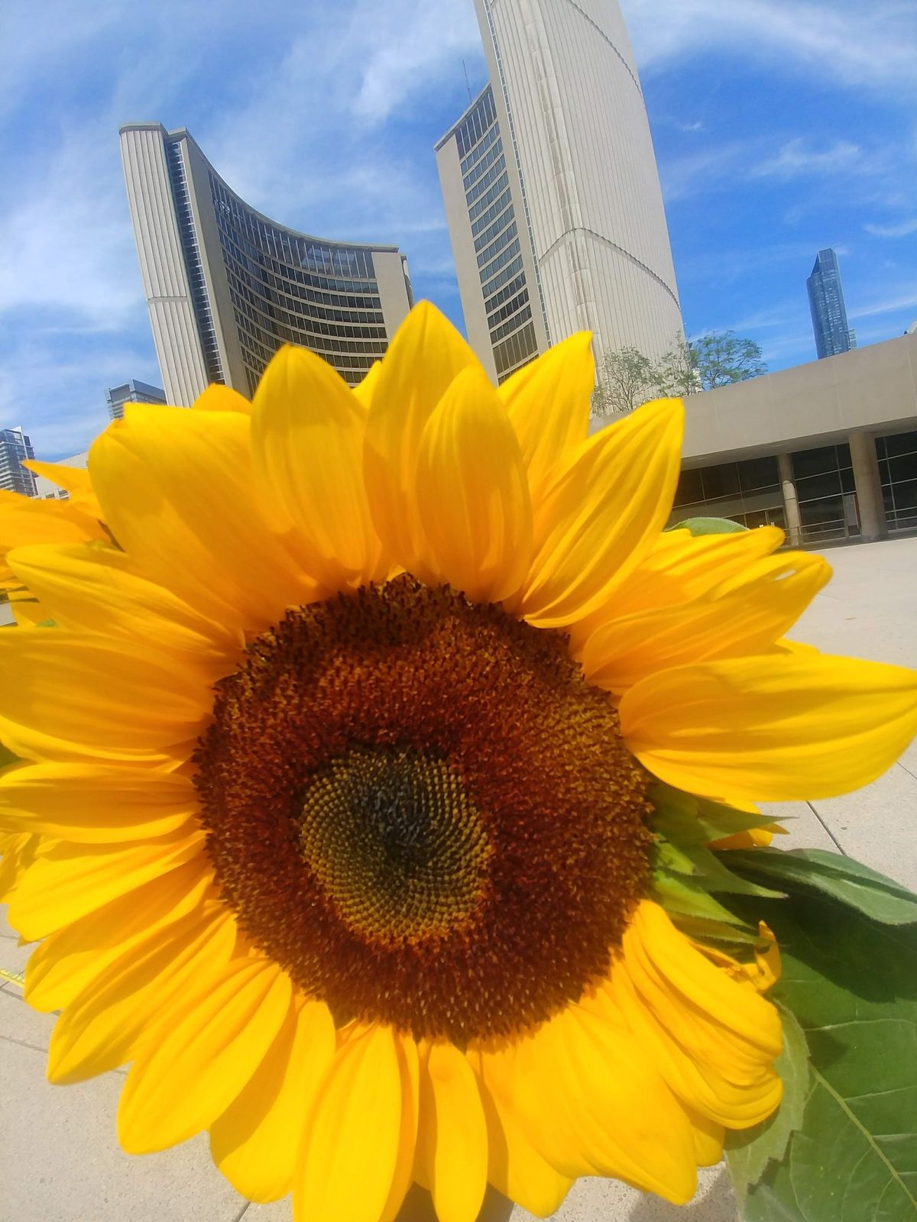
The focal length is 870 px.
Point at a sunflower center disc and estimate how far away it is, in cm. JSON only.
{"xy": [422, 810], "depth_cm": 18.2}
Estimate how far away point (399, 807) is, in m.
0.182
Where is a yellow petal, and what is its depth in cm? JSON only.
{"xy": [406, 421], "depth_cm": 16.2}
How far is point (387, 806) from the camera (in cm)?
18.3
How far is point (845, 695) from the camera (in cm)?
14.9
